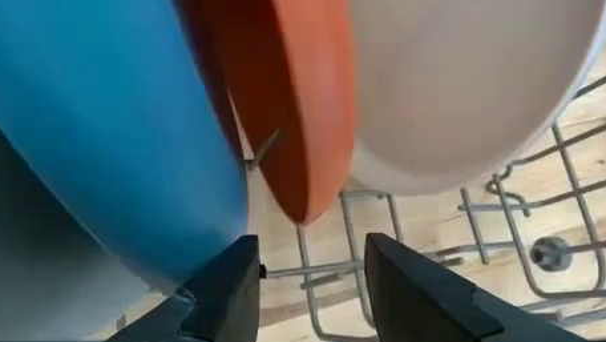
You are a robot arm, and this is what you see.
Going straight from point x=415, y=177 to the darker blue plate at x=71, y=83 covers twenty centimetres.
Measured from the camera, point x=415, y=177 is twenty-four centimetres away.
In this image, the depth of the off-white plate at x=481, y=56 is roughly twenty-two centimetres.
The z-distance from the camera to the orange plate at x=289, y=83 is twelve centimetres.
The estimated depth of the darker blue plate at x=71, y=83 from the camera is seven centimetres.
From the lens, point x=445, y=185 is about twenty-two centimetres away.
